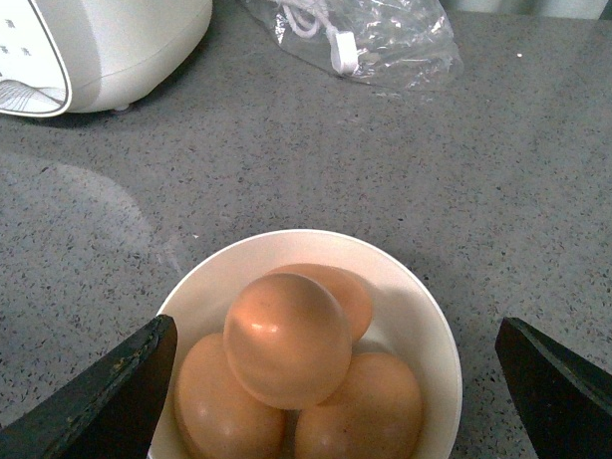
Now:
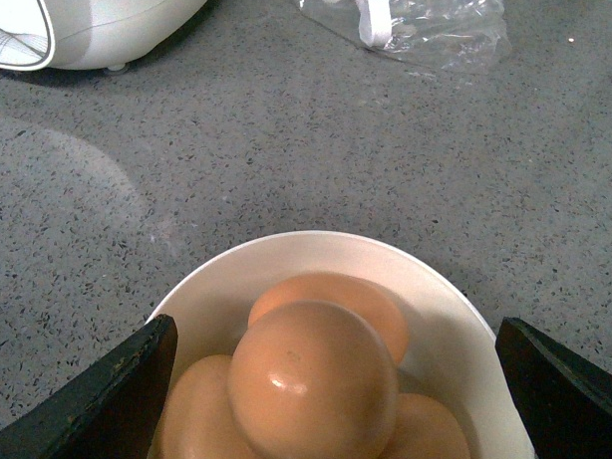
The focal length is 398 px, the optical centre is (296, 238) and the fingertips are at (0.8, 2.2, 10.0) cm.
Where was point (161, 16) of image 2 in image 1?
[160, 61]
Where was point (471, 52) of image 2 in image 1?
[429, 72]
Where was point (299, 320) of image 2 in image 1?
[272, 285]
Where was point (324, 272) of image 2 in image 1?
[304, 264]
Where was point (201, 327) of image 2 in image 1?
[204, 313]
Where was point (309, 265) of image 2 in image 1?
[291, 259]
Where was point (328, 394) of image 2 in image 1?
[292, 330]
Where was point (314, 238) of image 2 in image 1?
[295, 235]
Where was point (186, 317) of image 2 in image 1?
[190, 309]
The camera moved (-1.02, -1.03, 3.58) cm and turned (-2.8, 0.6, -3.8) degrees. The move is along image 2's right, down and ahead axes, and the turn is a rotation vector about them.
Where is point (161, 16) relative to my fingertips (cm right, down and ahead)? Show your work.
In image 1: (160, 61)
Lens distortion: small, but the point shifts too little to triangulate reliably
Estimated depth ≈ 25.1 cm
Right of the camera ≈ -8.6 cm
Down from the camera ≈ -14.2 cm
From the fingertips = (right, down, depth) - fingertips = (-8.6, -14.2, 25.1) - (0.8, 2.2, 10.0) = (-9.4, -16.4, 15.1) cm
Between the fingers? no
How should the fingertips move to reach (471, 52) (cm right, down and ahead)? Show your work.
In image 1: (429, 72)
Lens distortion: small
With the camera's turn undone = (429, 72) rotated by (2.8, -0.6, 3.8) degrees = (439, 59)
Parallax in x = 439 - 471 = -32 px
Pixels from centre = 439 - 296 = 143 px
Depth = (focal length * move right - pixels from centre * move ahead) / parallax = (398 * (-1.02) - 143 * 3.58) / (-32) = (-405.96 - 511.94) / (-32) = -917.9 / (-32) = 28.7 cm
Right of the camera ≈ 12.8 cm
Down from the camera ≈ -13.6 cm
From the fingertips = (right, down, depth) - fingertips = (12.8, -13.6, 28.7) - (0.8, 2.2, 10.0) = (12.0, -15.8, 18.7) cm
Between the fingers? no
